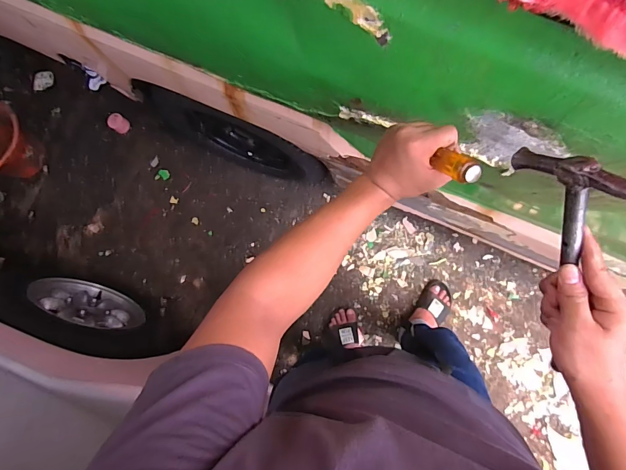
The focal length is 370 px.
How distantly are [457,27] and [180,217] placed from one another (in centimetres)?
118.3

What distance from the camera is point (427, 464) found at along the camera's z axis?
252mm

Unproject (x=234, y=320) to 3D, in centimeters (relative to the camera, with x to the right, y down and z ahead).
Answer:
(-7.4, 8.0, 34.1)

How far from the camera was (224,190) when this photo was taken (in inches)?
53.53

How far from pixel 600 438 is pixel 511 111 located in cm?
33.2

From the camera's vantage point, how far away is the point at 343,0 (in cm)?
35.6

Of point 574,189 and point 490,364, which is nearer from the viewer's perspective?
point 574,189

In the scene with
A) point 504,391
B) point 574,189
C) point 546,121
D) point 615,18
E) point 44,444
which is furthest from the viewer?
point 504,391

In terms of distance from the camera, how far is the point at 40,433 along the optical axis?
52.7 centimetres

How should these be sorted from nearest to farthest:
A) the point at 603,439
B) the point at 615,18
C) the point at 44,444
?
the point at 615,18
the point at 603,439
the point at 44,444

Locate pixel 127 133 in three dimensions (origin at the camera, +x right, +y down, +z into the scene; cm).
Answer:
(-72.5, -39.2, 139.4)

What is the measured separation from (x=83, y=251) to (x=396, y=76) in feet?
4.411

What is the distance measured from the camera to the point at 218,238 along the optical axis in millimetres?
1363

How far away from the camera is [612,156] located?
42.1 centimetres

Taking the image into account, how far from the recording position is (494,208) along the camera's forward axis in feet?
2.544

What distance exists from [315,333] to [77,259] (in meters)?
0.929

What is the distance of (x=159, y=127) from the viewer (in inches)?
49.10

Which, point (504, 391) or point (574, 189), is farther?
point (504, 391)

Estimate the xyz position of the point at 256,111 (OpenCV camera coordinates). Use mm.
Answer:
(-110, -236, 702)

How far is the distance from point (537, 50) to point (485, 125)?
0.422 ft

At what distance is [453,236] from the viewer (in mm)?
1345

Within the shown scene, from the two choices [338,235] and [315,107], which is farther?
[315,107]

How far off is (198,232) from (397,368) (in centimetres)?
109.3
